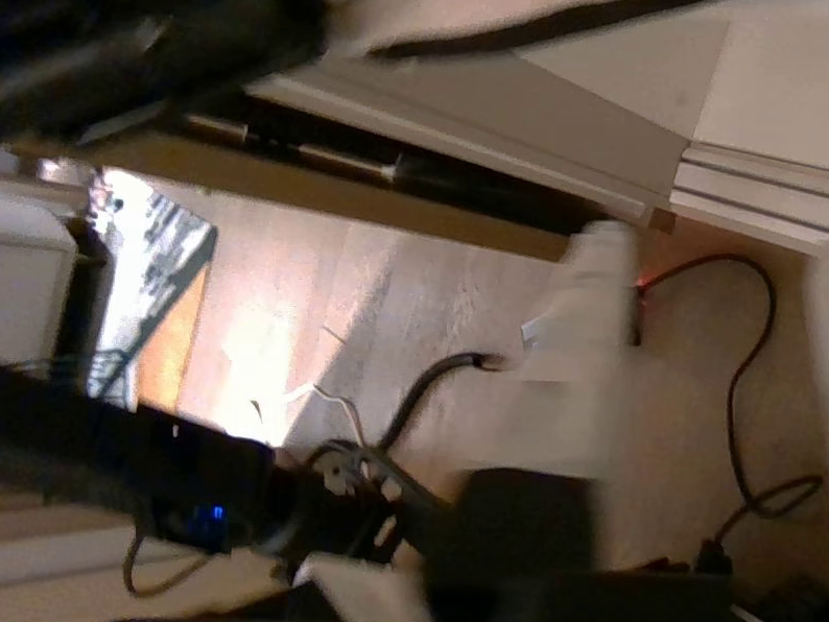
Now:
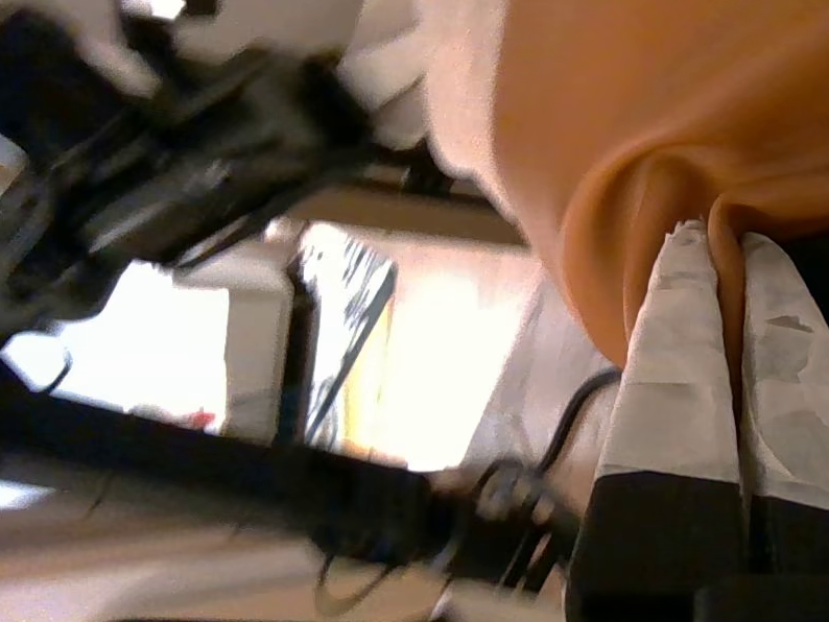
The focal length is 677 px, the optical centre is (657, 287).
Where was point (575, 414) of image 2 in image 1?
[419, 397]
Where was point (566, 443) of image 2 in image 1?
[406, 425]
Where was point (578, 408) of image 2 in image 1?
[423, 391]
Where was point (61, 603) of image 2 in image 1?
out of view
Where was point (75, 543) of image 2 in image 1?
out of view
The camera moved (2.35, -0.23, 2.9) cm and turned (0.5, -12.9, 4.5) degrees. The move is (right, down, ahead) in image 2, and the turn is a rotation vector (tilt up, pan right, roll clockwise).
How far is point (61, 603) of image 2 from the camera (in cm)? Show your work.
Same point in image 1: out of view, so can't triangulate
Depth ~ 105.1 cm
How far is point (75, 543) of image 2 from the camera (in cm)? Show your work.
Same point in image 1: out of view, so can't triangulate
Depth ~ 107.8 cm
